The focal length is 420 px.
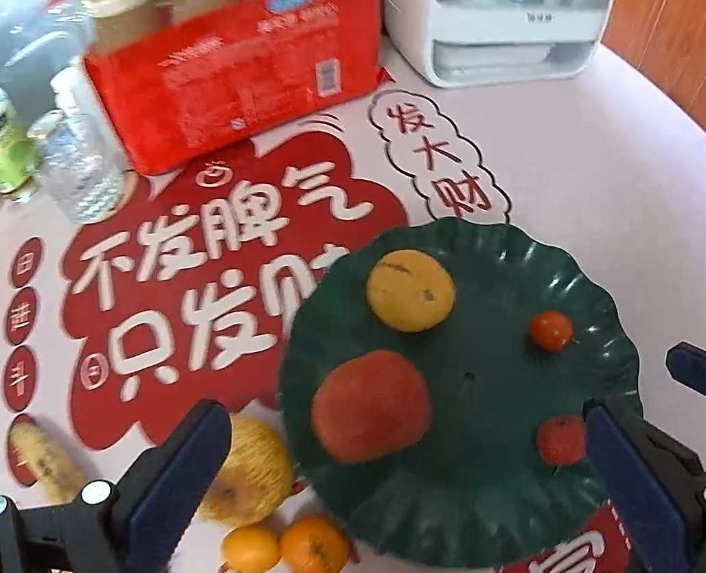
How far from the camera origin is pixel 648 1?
121.3 centimetres

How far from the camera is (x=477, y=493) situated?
0.748 feet

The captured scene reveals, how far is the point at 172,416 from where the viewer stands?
0.894 feet

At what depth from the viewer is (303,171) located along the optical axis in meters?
0.380

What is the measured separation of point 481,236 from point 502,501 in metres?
0.187

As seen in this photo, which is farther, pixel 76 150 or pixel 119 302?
pixel 76 150

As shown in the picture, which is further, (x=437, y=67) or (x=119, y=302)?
(x=437, y=67)

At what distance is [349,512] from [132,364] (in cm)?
19.8

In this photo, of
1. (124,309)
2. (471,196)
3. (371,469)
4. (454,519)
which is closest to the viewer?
(454,519)

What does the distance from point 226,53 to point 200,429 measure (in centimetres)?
32.7

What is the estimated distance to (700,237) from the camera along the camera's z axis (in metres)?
0.319

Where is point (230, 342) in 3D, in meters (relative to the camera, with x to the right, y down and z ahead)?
(-0.090, 0.040, 0.299)

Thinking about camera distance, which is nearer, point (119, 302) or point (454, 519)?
point (454, 519)

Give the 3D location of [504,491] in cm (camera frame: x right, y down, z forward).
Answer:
(9.0, 12.7, 22.6)

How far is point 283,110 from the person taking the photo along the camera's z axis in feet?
1.294

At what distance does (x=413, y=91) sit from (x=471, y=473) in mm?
392

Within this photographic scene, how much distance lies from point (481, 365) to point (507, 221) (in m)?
0.137

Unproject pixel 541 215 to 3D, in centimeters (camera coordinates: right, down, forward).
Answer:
(16.4, -6.2, 34.0)

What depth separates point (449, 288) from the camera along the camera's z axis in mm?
260

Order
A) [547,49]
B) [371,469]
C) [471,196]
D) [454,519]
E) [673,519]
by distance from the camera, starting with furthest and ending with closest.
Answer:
[547,49] → [471,196] → [371,469] → [454,519] → [673,519]

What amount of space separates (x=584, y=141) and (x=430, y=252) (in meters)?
0.248

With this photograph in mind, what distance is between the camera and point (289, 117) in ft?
1.333

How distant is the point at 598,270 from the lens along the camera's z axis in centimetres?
30.9
